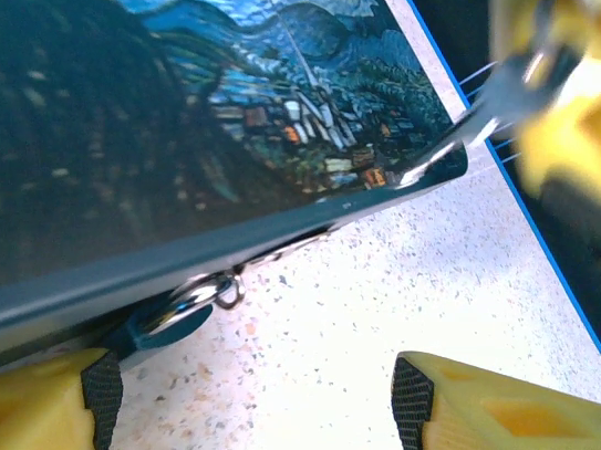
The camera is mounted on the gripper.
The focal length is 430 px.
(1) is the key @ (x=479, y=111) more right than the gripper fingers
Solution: Yes.
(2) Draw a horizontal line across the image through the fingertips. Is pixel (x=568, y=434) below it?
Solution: Yes.
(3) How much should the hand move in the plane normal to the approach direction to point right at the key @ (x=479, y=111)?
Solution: The gripper should go 3.8 cm right and 5.6 cm up.
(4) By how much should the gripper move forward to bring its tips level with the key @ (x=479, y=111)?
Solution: Around 0.5 cm to go.
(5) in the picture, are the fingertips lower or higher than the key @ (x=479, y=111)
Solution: In the picture, the fingertips appear lower than the key @ (x=479, y=111).
